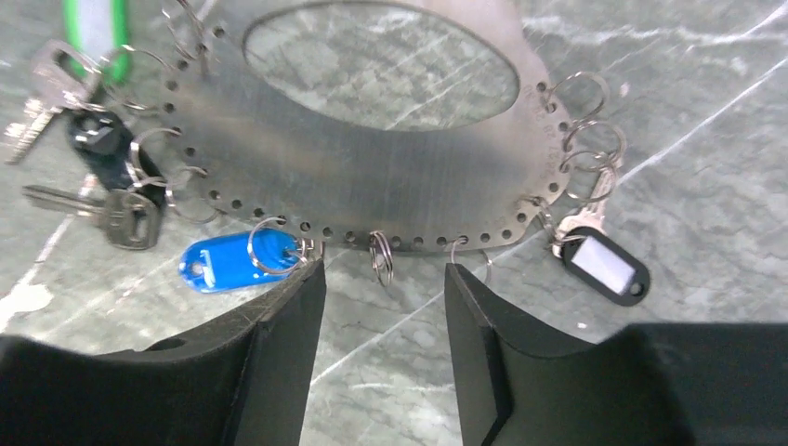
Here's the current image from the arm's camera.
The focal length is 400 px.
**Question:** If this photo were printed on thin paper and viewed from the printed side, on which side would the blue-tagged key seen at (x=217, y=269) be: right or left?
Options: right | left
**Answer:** left

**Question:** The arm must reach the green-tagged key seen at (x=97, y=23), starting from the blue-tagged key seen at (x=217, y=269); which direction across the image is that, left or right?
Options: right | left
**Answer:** left

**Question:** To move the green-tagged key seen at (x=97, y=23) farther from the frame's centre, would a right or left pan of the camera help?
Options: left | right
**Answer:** right

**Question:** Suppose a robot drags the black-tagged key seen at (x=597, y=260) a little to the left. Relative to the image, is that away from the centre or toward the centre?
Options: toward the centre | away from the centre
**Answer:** toward the centre

